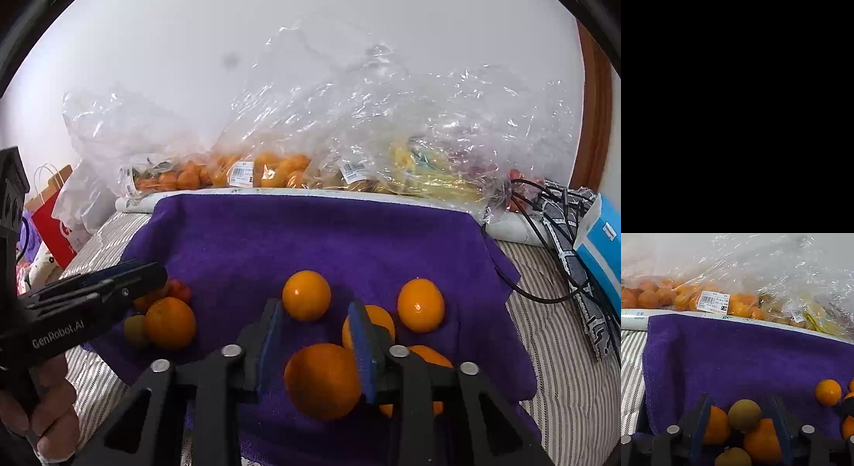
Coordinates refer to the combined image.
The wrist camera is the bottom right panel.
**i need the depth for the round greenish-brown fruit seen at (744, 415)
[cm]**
Roughly 11.7 centimetres.

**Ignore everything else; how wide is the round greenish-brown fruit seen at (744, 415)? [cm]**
Roughly 2.5 centimetres.

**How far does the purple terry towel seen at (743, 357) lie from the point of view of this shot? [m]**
Roughly 0.218 metres.

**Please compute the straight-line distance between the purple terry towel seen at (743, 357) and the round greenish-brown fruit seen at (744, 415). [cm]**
Roughly 10.9 centimetres.

